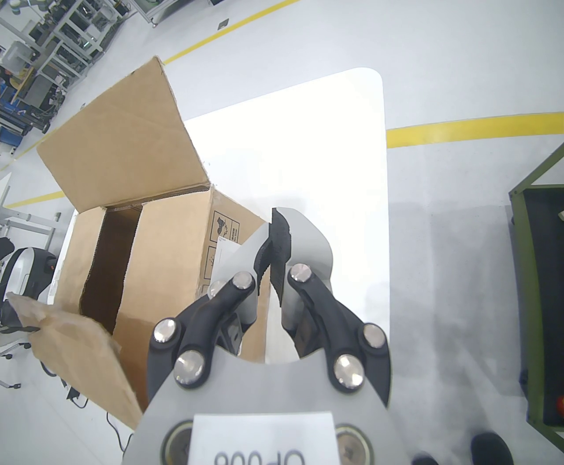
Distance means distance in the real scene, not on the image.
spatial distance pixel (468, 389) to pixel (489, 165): 786 millimetres
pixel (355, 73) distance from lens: 371 millimetres
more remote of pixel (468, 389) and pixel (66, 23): pixel (66, 23)
